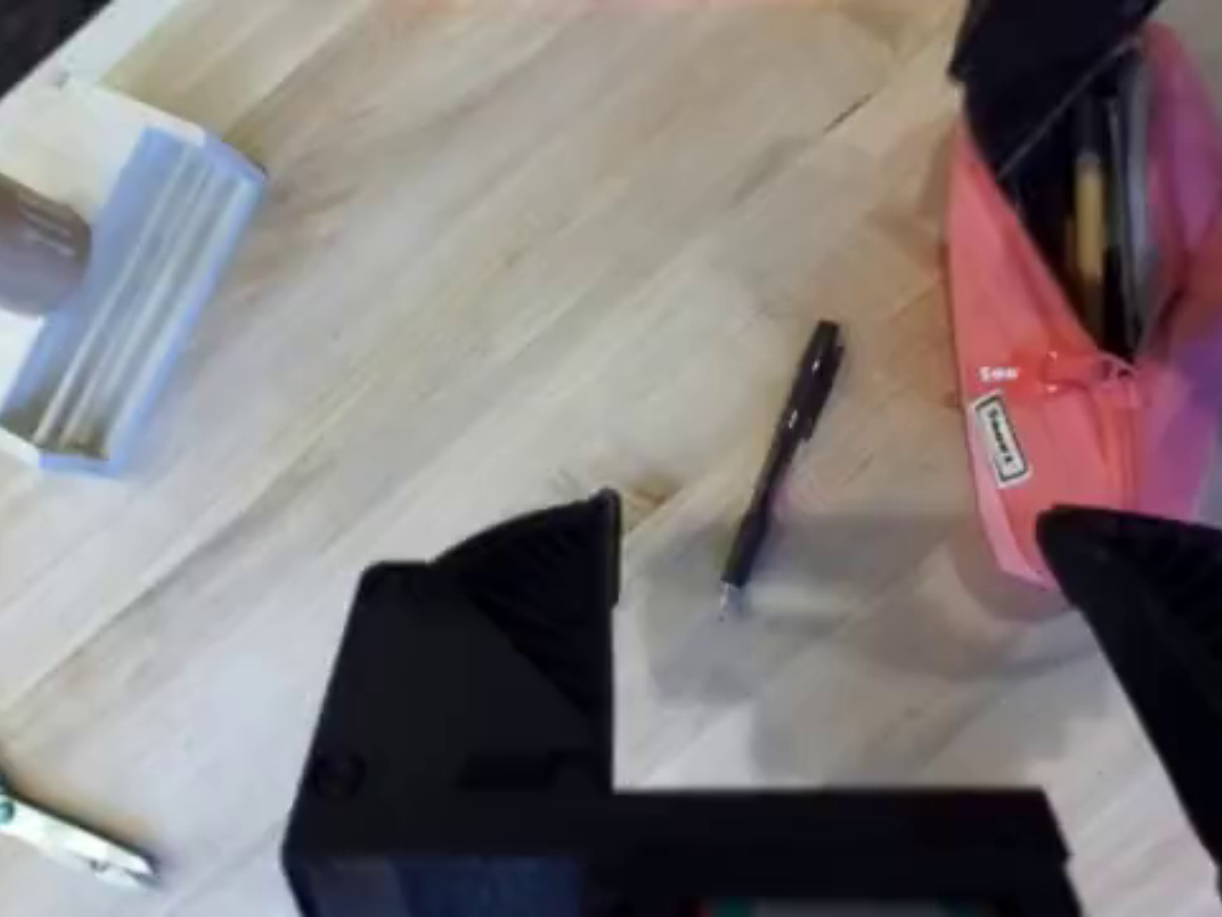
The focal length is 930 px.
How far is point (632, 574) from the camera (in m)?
0.43
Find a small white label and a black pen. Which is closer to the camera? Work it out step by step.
Small white label: at (1004, 454), depth ≈ 35.0 cm
Black pen: at (823, 355), depth ≈ 42.1 cm
Comparison: 35.0 < 42.1
Answer: small white label
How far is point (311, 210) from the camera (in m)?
0.50
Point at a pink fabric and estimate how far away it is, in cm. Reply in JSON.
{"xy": [1106, 421], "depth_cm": 31.5}
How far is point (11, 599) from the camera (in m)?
0.49
